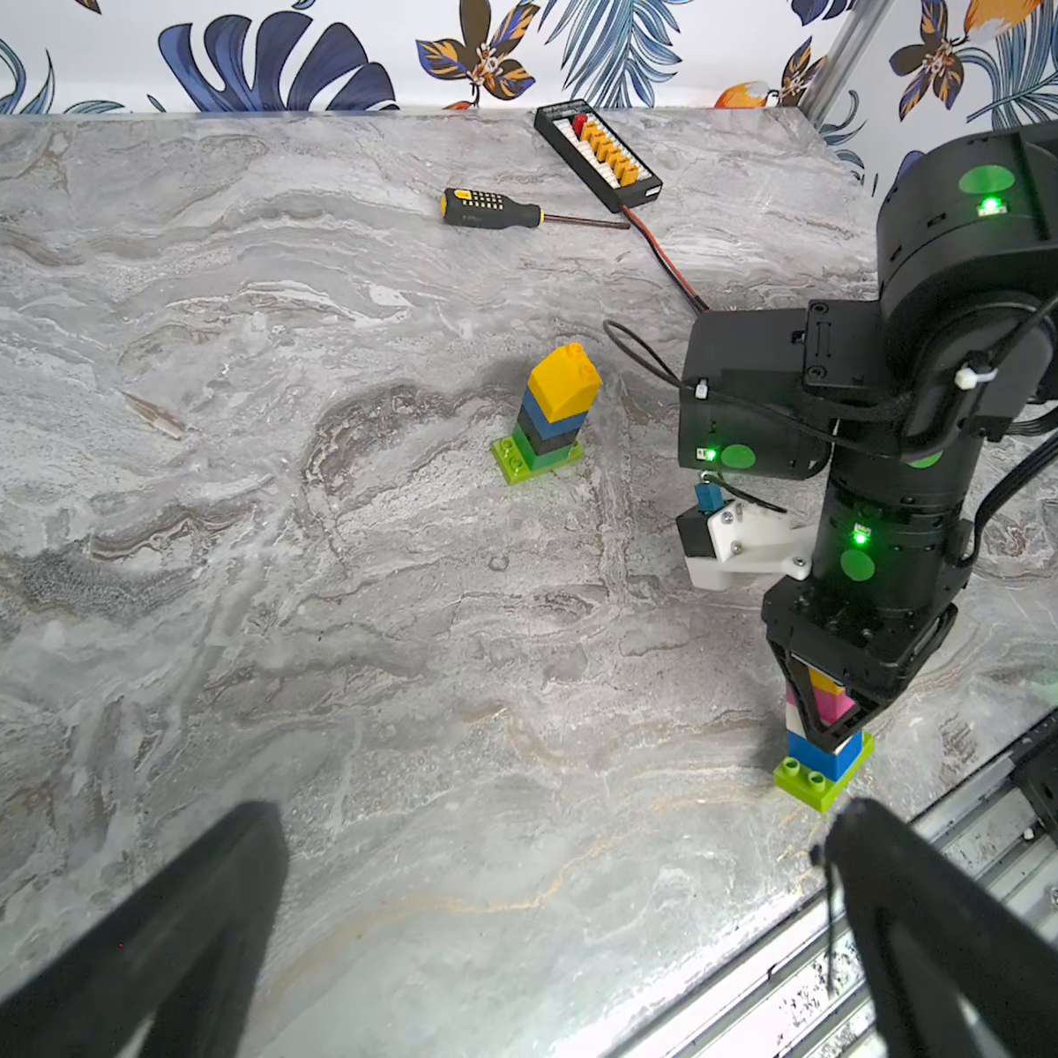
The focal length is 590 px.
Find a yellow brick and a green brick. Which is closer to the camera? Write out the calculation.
Yellow brick: pixel (566, 376), depth ≈ 37.0 cm
Green brick: pixel (507, 453), depth ≈ 42.9 cm
Comparison: 37.0 < 42.9
Answer: yellow brick
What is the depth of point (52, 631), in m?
0.319
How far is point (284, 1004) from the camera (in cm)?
27.5
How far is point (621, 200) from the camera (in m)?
0.602
